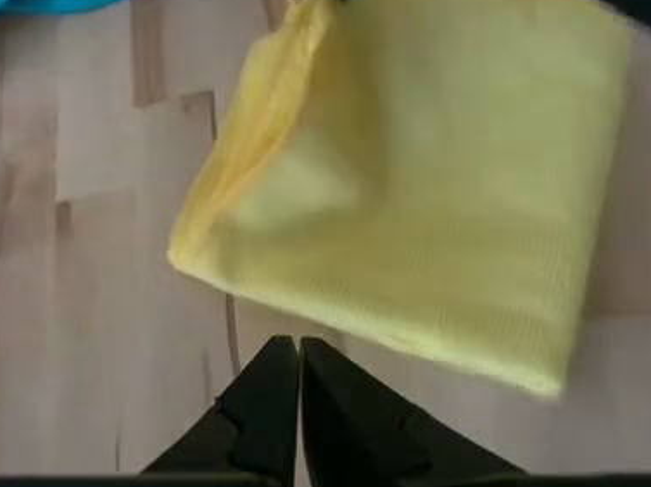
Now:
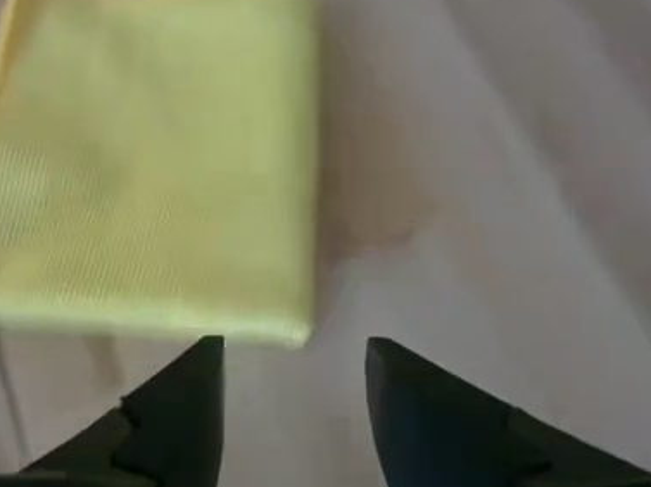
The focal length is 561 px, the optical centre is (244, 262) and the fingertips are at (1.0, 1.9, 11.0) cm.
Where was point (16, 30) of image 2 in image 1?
[308, 32]
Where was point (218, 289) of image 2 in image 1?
[474, 323]
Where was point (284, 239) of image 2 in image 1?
[552, 288]
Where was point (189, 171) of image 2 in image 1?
[464, 200]
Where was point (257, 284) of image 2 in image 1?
[519, 331]
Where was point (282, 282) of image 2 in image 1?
[545, 334]
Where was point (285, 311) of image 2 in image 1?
[542, 363]
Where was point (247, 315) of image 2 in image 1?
[501, 355]
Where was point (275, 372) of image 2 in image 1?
[509, 414]
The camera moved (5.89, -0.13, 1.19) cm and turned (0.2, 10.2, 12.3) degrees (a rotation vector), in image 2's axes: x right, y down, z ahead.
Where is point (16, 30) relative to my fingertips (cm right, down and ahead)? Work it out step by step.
In image 1: (308, 32)
Lens distortion: small
Without the rotation = (308, 32) rotated by (-0.2, -10.2, -12.3) degrees = (158, 36)
Disparity in x = 158 − 16 = 142 px
Pixels from centre = 158 − 244 = -86 px
Depth = (focal length × move right − pixels from centre × move ahead) ÷ disparity = (561 × 5.89 − (-86) × 1.19) ÷ 142 = (3304.29 − (-102.34)) ÷ 142 = 3406.63 ÷ 142 = 24.0 cm
Right of the camera = (x − centre x) × depth ÷ focal length = (16 − 244) × 24.0 ÷ 561 = -9.8 cm
Down from the camera = (y − centre y) × depth ÷ focal length = (30 − 262) × 24.0 ÷ 561 = -9.9 cm
Offset = (right, down, depth) − fingertips = (-9.8, -9.9, 24.0) − (1.0, 1.9, 11.0) = (-10.8, -11.8, 13.0) cm
Would the fingertips close on that exact spot? no
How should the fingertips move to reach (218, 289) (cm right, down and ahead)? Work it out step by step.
In image 1: (474, 323)
Lens distortion: small
Without the rotation = (474, 323) rotated by (-0.2, -10.2, -12.3) degrees = (372, 284)
Disparity in x = 372 − 218 = 154 px
Pixels from centre = 372 − 244 = 128 px
Depth = (focal length × move right − pixels from centre × move ahead) ÷ disparity = (561 × 5.89 − 128 × 1.19) ÷ 154 = (3304.29 − 152.32) ÷ 154 = 3151.97 ÷ 154 = 20.5 cm
Right of the camera = (x − centre x) × depth ÷ focal length = (218 − 244) × 20.5 ÷ 561 = -1.0 cm
Down from the camera = (y − centre y) × depth ÷ focal length = (289 − 262) × 20.5 ÷ 561 = 1.0 cm
Offset = (right, down, depth) − fingertips = (-1.0, 1.0, 20.5) − (1.0, 1.9, 11.0) = (-2.0, -0.9, 9.5) cm
Would the fingertips close on that exact spot? no
